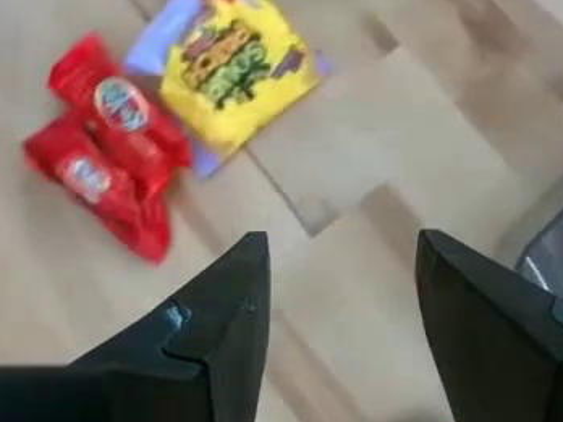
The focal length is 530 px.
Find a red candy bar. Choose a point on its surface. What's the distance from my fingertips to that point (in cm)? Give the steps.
Where the fingertips would meet: pixel (357, 261), depth ≈ 10.9 cm
Red candy bar: pixel (62, 151), depth ≈ 24.4 cm
Ahead = object depth - fingertip depth = 24.4 - 10.9 = 13.5 cm
Right of the fingertips ≈ -12.4 cm
Down from the fingertips ≈ -2.8 cm
Straight-line distance = √(ahead² + right² + down²) = √(13.5² + (-12.4)² + (-2.8)²) = 18.5 cm
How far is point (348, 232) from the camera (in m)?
0.239
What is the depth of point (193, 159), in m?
0.248
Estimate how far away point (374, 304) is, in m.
0.234
